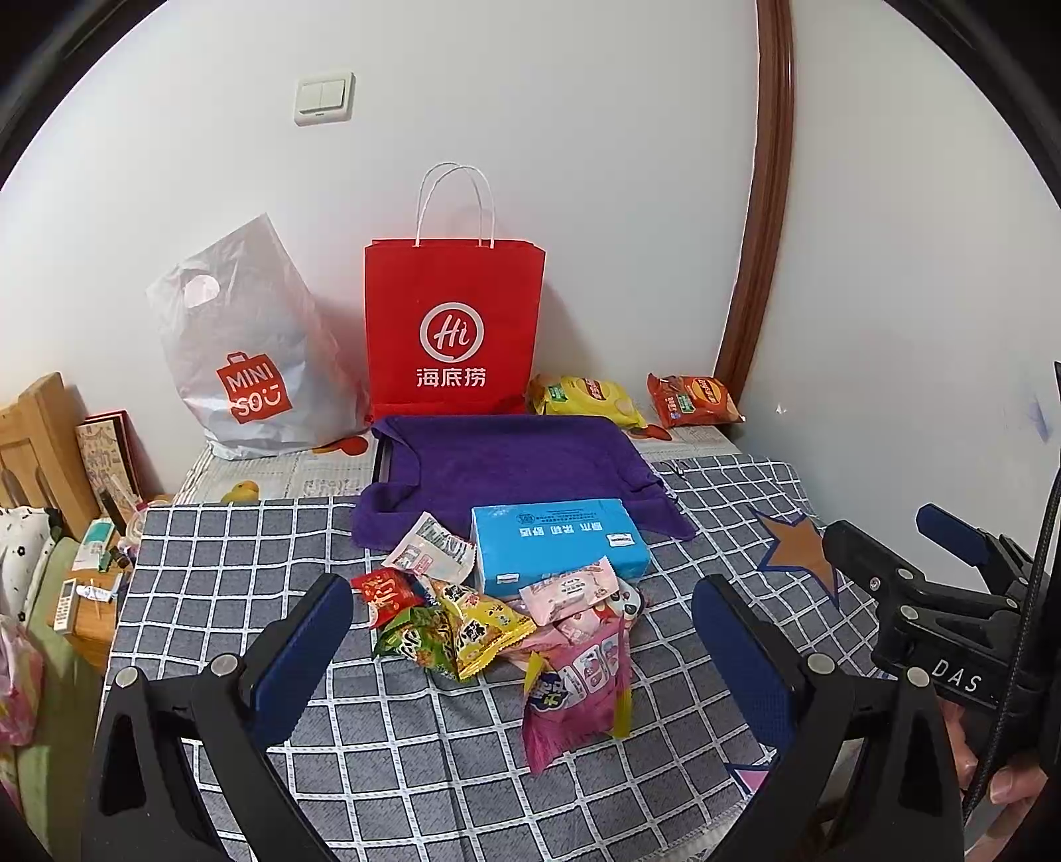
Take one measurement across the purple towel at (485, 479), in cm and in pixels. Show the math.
True span ≈ 33.3 cm
Edges: (372, 484), (653, 473)
Span in the image = √((653 − 372)² + (484 − 473)²) = 281 px
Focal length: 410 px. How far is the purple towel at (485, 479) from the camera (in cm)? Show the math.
Depth = focal length × true span / span in the image = 410 × 33.3 / 281 = 48.6 cm
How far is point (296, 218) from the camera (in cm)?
46.6
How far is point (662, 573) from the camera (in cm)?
41.0
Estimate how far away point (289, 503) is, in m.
0.41
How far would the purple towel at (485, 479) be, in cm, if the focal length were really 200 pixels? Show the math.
Depth = focal length × true span / span in the image = 200 × 33.3 / 281 = 23.7 cm
